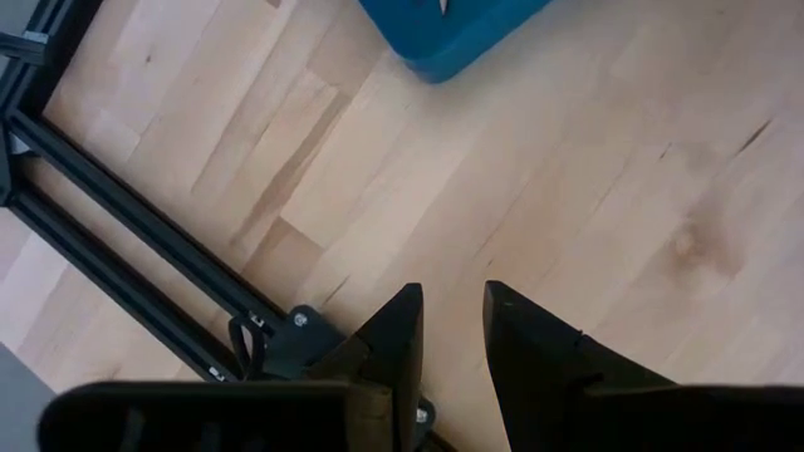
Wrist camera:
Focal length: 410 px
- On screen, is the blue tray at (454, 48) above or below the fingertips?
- above
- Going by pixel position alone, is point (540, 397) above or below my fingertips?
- below
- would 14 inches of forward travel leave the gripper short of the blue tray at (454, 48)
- no
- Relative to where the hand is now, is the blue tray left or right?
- right
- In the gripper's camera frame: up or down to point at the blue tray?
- up
